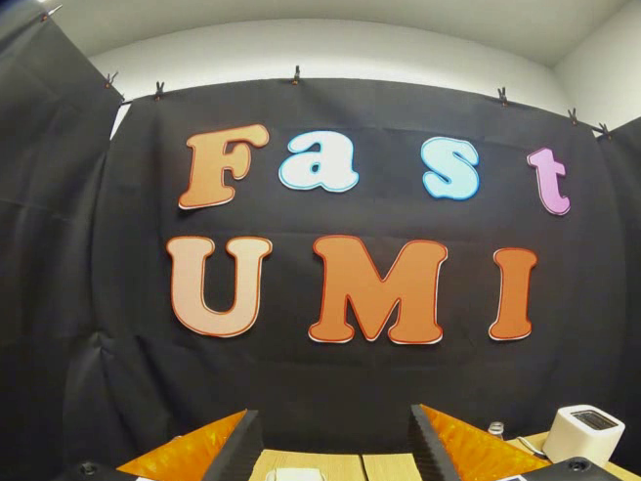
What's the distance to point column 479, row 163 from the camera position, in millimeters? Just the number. 845
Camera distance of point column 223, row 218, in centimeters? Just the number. 84.9
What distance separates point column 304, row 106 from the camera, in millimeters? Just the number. 944
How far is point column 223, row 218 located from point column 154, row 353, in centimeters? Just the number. 49.8
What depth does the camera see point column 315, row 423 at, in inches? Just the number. 27.5
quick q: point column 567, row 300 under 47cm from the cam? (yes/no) No
